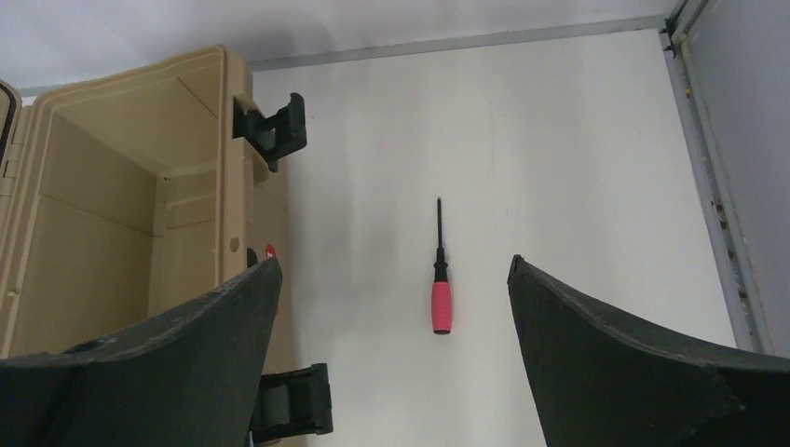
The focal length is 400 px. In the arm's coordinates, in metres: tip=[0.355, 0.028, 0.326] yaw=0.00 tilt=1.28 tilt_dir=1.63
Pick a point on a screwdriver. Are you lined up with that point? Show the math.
Screwdriver: at (440, 296)
Going straight down, the gripper lands at: (451, 343)
Error right in the picture ≈ -0.008 m
Error up in the picture ≈ 0.048 m
Picture right, in the arm's axes = (cos(yaw), sin(yaw)) = (cos(0.00), sin(0.00)) = (1.000, 0.000)
Picture up, in the arm's axes = (-sin(yaw), cos(yaw)) = (0.000, 1.000)
Move = error right × picture right + error up × picture up = -0.008 × (1.000, 0.000) + 0.048 × (0.000, 1.000) = (-0.008, 0.048) m
New position = tip + move = (0.355, 0.028) + (-0.008, 0.048) = (0.347, 0.076) m
Length of the move = √((-0.008)² + 0.048²) = 0.049 m
Lined up (within 0.02 m)? 0.049 ≥ 0.02, so no
